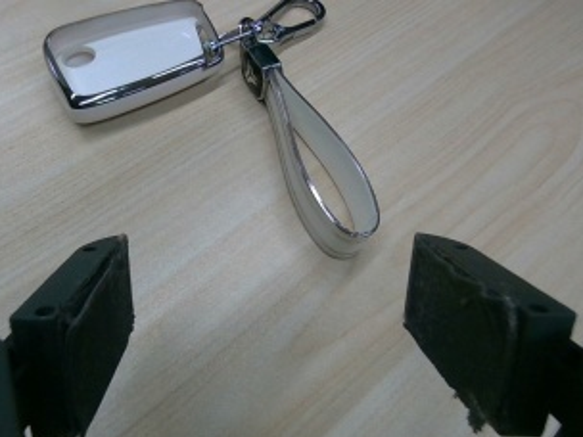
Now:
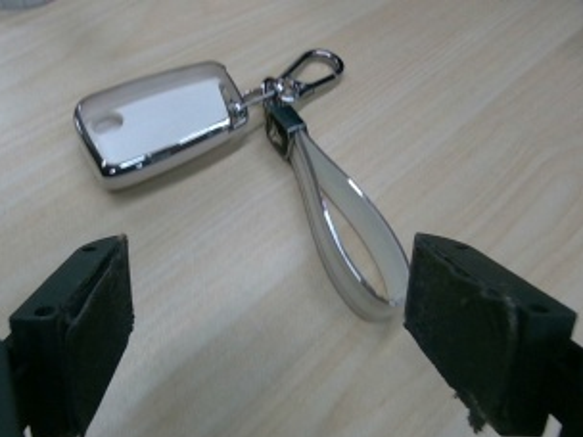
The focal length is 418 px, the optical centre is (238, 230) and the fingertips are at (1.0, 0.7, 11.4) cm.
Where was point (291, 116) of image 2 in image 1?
[267, 55]
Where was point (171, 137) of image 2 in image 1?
[145, 72]
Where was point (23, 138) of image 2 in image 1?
out of view
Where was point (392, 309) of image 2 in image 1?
[359, 244]
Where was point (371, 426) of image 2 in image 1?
[331, 355]
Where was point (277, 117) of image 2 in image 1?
[252, 57]
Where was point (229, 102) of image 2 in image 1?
[205, 41]
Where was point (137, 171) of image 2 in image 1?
[108, 105]
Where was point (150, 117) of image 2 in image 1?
[123, 53]
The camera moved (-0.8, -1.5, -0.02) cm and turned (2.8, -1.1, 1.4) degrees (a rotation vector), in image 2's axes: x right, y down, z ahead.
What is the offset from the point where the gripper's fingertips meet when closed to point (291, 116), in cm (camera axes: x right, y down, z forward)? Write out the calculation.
Same point in image 1: (267, 55)
Lens distortion: small
Corrected for the turn = (267, 55) rotated by (-2.8, 1.1, -1.4) degrees = (270, 78)
Disparity in y = 78 - 116 = -38 px
Pixels from centre = 78 - 230 = -152 px
Depth = (focal length * move down - pixels from centre * move ahead) / disparity = (418 * (-1.5) - (-152) * (-0.02)) / (-38) = (-627 - 3.04) / (-38) = -630.04 / (-38) = 16.6 cm
Right of the camera = (x - centre x) * depth / focal length = (291 - 238) * 16.6 / 418 = 2.1 cm
Down from the camera = (y - centre y) * depth / focal length = (116 - 230) * 16.6 / 418 = -4.5 cm
Offset = (right, down, depth) - fingertips = (2.1, -4.5, 16.6) - (1.0, 0.7, 11.4) = (1.1, -5.2, 5.2) cm
Would closing now pinch that exact spot? no
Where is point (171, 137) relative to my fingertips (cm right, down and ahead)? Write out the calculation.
Same point in image 1: (145, 72)
Lens distortion: small
Corrected for the turn = (145, 72) rotated by (-2.8, 1.1, -1.4) degrees = (151, 98)
Disparity in y = 98 - 137 = -39 px
Pixels from centre = 98 - 230 = -132 px
Depth = (focal length * move down - pixels from centre * move ahead) / disparity = (418 * (-1.5) - (-132) * (-0.02)) / (-39) = (-627 - 2.64) / (-39) = -629.64 / (-39) = 16.1 cm
Right of the camera = (x - centre x) * depth / focal length = (171 - 238) * 16.1 / 418 = -2.6 cm
Down from the camera = (y - centre y) * depth / focal length = (137 - 230) * 16.1 / 418 = -3.6 cm
Offset = (right, down, depth) - fingertips = (-2.6, -3.6, 16.1) - (1.0, 0.7, 11.4) = (-3.6, -4.3, 4.7) cm
Would closing now pinch that exact spot? no
